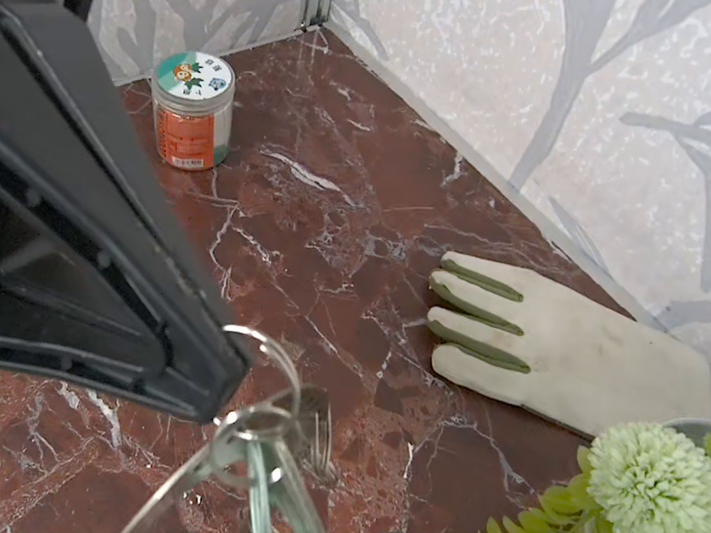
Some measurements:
Prompt: Drag the pale glove horizontally toward the nearest side edge of the frame. Which of its sides is at the front, left or right?
[A] left
[B] right
Response: [B] right

Prompt: Suppose a robot drags the pale glove a little to the right. Relative to the image, is that toward the centre or away from the centre?
[A] toward the centre
[B] away from the centre
Response: [B] away from the centre

